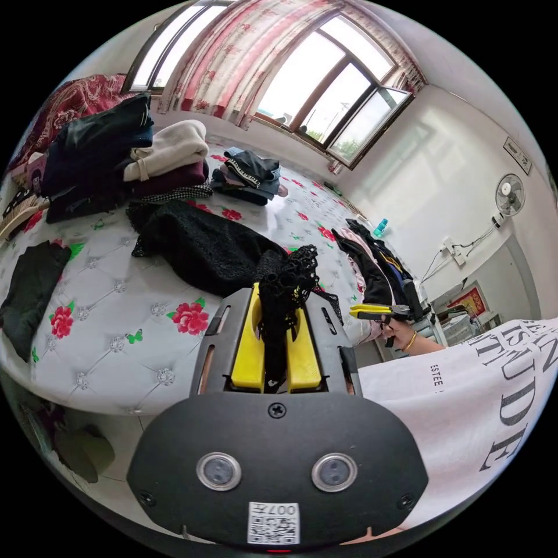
depth reading for the spot at pixel (158,289) = 13.1 inches
depth diff the spot at pixel (343,281) - the spot at pixel (180,285) = 14.7 inches
the spot at pixel (306,158) camera depth = 66.4 inches
the spot at pixel (224,266) observed depth = 16.6 inches
the spot at pixel (195,212) observed depth = 17.7 inches
distance camera to the spot at pixel (333,253) = 34.2 inches
